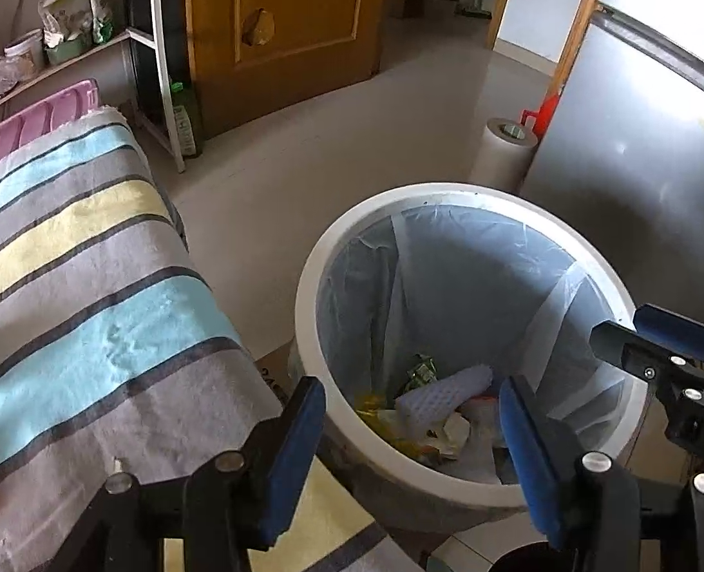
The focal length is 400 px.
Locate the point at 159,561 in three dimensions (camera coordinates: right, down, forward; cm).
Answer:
(-4.2, 5.5, 6.0)

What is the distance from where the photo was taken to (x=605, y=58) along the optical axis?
436 mm

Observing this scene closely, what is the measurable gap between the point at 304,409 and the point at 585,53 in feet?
2.109

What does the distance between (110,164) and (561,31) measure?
7.835 ft

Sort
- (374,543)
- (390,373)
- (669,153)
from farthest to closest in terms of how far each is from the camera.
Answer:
(669,153)
(390,373)
(374,543)

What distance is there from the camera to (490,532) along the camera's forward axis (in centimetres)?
53.8

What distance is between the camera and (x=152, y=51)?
86.3 centimetres

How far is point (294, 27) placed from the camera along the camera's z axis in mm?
1075

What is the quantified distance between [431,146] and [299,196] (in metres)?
0.493

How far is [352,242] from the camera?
0.279 metres

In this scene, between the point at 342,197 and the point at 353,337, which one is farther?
the point at 342,197

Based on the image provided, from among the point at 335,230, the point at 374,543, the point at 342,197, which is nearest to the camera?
the point at 374,543

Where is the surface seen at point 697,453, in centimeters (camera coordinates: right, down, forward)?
(11.0, 5.7, 8.4)

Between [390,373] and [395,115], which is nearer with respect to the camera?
[390,373]

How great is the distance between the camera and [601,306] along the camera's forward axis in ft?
0.864

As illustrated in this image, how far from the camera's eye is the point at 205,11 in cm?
84.0

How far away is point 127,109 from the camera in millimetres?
1117

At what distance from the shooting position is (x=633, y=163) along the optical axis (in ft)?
1.610

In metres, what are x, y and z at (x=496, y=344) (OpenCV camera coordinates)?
(0.140, 0.058, 0.367)

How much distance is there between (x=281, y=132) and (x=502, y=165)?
2.321ft

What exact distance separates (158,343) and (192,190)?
94.2 centimetres

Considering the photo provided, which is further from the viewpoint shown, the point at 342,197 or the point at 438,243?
the point at 342,197

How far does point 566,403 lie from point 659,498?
25.2cm
